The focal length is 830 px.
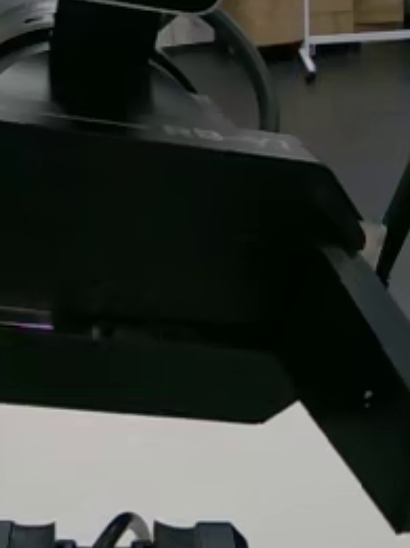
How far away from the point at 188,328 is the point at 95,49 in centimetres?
7.4

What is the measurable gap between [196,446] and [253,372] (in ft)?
1.82

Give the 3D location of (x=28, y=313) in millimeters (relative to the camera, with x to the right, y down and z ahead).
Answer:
(-38, 8, 179)

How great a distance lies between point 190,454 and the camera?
2.368ft

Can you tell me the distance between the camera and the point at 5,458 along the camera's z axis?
2.354 ft

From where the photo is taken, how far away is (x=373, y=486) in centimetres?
15.3

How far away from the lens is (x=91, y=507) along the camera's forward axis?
66.7 cm

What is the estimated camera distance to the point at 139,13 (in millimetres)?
198

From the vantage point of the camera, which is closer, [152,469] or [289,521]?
[289,521]

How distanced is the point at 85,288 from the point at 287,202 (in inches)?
1.85

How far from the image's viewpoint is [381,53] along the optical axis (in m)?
5.07

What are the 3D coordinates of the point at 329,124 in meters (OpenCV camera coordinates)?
(0.577, -0.702, 3.884)

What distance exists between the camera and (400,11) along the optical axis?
16.352ft

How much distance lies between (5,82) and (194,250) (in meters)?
0.06

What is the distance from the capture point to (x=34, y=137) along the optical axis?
16.1 cm

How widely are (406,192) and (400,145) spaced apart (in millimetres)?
2490

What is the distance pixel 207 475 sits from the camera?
27.47 inches

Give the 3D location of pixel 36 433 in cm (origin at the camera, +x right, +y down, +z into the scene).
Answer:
(-15.0, 14.0, 74.9)

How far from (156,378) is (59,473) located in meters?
0.54
